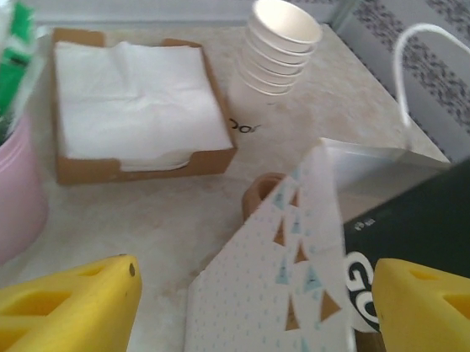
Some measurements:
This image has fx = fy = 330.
**Question:** Please report the distance between the fingertips and the napkin box @ (205, 162).
a) 17.3cm
b) 66.8cm
c) 34.0cm
d) 8.8cm
**Answer:** c) 34.0cm

